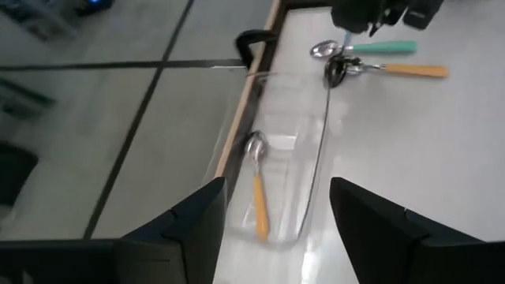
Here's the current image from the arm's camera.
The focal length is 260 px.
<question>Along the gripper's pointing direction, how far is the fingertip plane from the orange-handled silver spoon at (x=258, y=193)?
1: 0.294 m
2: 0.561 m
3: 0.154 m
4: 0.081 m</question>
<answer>1</answer>
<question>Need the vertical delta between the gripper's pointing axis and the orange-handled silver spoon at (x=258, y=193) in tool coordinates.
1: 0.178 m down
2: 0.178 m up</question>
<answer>1</answer>
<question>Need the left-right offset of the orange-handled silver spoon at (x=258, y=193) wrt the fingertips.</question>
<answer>0.005 m left.</answer>
